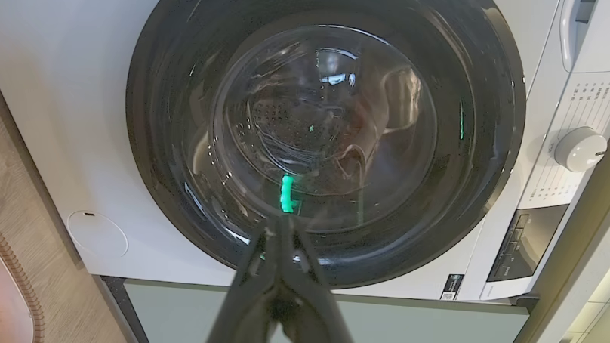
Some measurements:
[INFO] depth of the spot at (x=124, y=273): 27.0 inches.
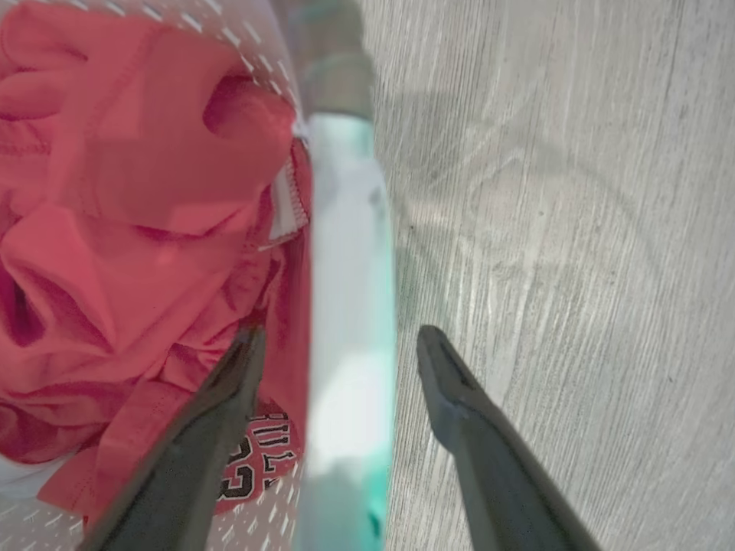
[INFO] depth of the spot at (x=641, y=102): 7.6 inches.
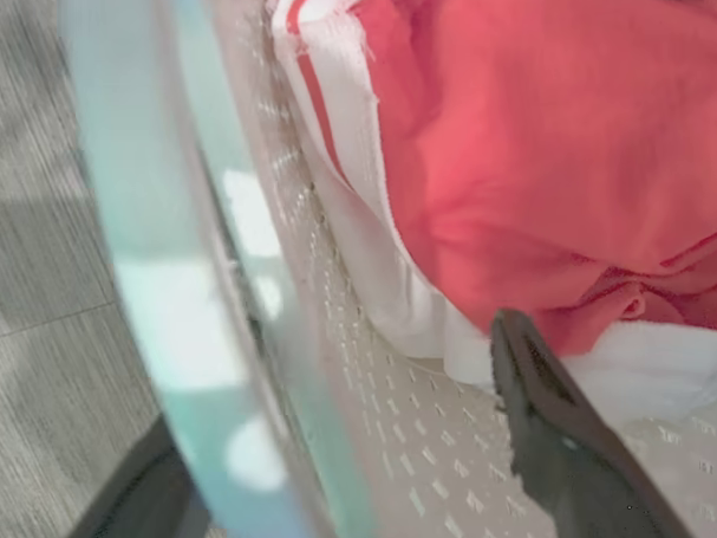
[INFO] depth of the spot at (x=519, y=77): 6.4 inches.
